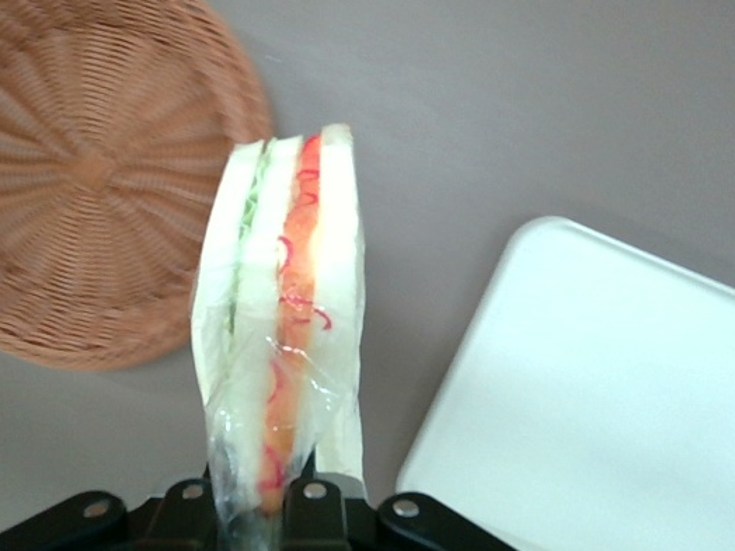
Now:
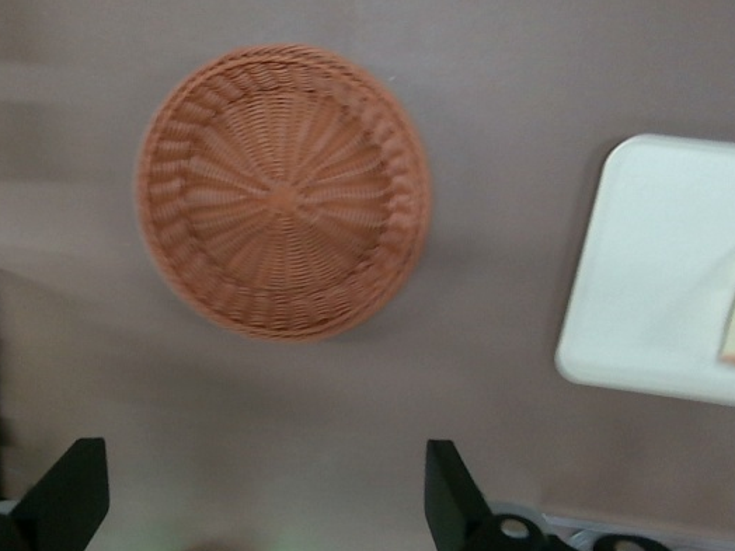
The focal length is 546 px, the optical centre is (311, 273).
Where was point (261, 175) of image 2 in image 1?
[75, 134]
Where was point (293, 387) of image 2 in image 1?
[53, 430]
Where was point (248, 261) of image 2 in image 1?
[31, 243]
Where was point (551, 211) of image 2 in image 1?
[434, 283]
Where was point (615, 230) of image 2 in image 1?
[507, 330]
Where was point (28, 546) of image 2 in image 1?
on the gripper
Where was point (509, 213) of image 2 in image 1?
[381, 273]
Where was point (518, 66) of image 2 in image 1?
[431, 88]
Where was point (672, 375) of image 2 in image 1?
[540, 540]
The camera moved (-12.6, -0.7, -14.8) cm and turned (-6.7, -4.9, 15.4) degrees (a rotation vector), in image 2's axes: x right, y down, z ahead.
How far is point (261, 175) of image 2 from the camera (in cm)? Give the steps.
Same point in image 1: (75, 134)
Lens distortion: small
Without the rotation = (75, 134) rotated by (6.7, 4.9, -15.4) degrees = (86, 133)
Parallax in x = 86 - 261 = -175 px
Pixels from centre = 86 - 311 = -225 px
Depth = (focal length * move right - pixels from centre * move ahead) / parallax = (546 * (-12.6) - (-225) * (-14.8)) / (-175) = (-6879.6 - 3330) / (-175) = -10209.6 / (-175) = 58.3 cm
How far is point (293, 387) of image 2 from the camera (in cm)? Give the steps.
Same point in image 1: (53, 430)
Lens distortion: small
Without the rotation = (53, 430) rotated by (6.7, 4.9, -15.4) degrees = (153, 412)
Parallax in x = 153 - 293 = -140 px
Pixels from centre = 153 - 311 = -158 px
Depth = (focal length * move right - pixels from centre * move ahead) / parallax = (546 * (-12.6) - (-158) * (-14.8)) / (-140) = (-6879.6 - 2338.4) / (-140) = -9218 / (-140) = 65.8 cm
